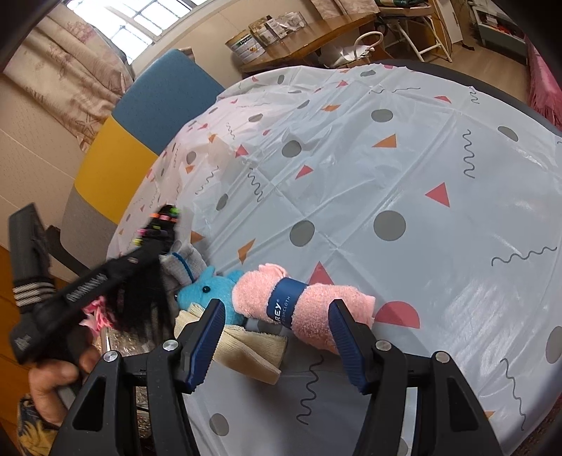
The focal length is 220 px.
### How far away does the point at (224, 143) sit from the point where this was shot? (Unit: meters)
0.358 m

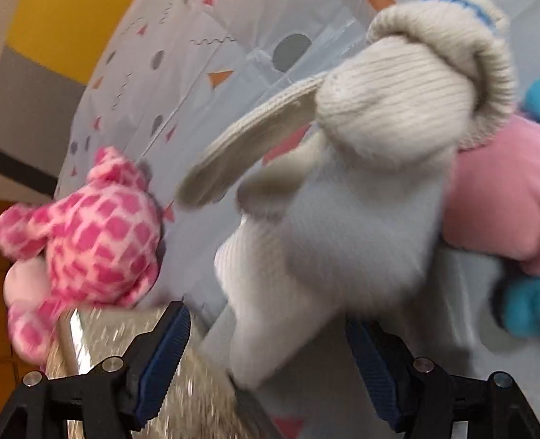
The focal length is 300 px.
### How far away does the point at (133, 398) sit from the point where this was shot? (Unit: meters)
0.061 m

